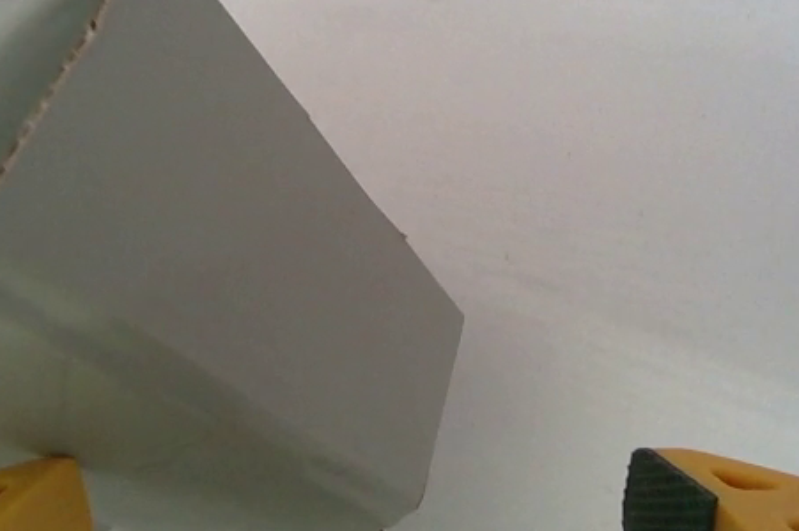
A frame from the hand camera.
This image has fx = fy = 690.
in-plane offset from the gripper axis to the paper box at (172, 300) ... left by 23 millimeters / up by 30 millimeters
